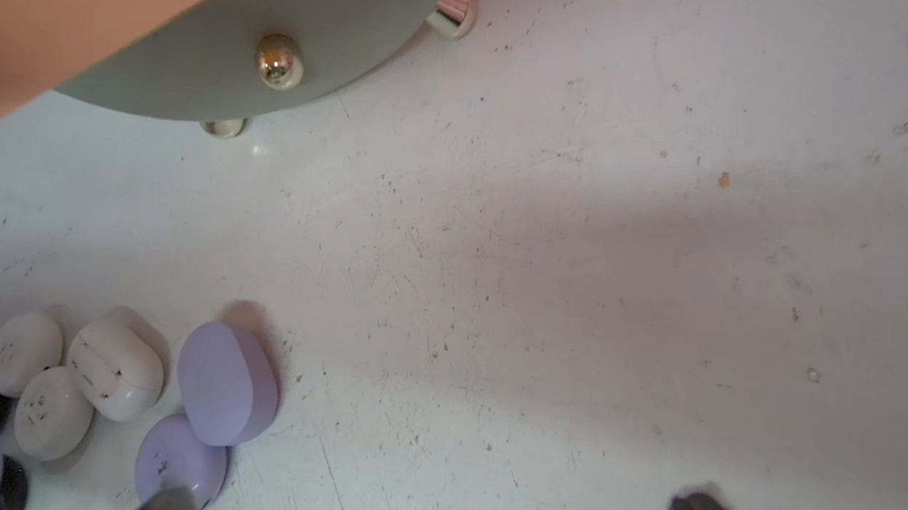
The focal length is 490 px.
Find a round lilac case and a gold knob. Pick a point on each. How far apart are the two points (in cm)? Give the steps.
Round lilac case: at (226, 377), depth ≈ 24.1 cm
Gold knob: at (279, 54), depth ≈ 23.1 cm
Difference across the image ≈ 14.8 cm
Depth difference = 24.1 - 23.1 = 1.0 cm
Distance = √(difference across the image² + depth difference²) = √(14.8² + 1.0²) = 14.8 cm
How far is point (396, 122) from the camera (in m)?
0.276
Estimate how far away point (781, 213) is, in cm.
19.9
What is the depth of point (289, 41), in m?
0.236
